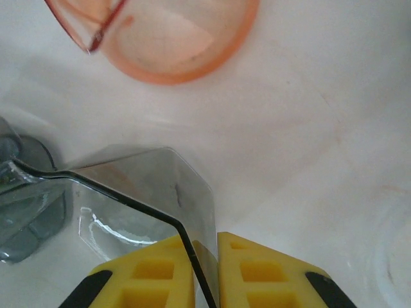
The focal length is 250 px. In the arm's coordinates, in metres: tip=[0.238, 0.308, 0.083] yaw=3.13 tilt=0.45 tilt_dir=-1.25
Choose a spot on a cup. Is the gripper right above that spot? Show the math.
Cup: at (173, 38)
Where the gripper would land: (223, 202)
Gap right in the picture: about -0.032 m
Gap up in the picture: about 0.105 m
Picture right, in the arm's axes = (cos(yaw), sin(yaw)) = (cos(3.13), sin(3.13)) = (-1.000, 0.012)
Picture up, in the arm's axes = (-sin(yaw), cos(yaw)) = (-0.012, -1.000)
Move = gap right * picture right + gap up * picture up = -0.032 * (-1.000, 0.012) + 0.105 * (-0.012, -1.000) = (0.031, -0.105) m
Goal = tip + move = (0.238, 0.308) + (0.031, -0.105) = (0.269, 0.203) m
Length of the move = sqrt(0.031^2 + (-0.105)^2) = 0.109 m
Lined up (within 0.02 m)? 0.109 >= 0.02, so no
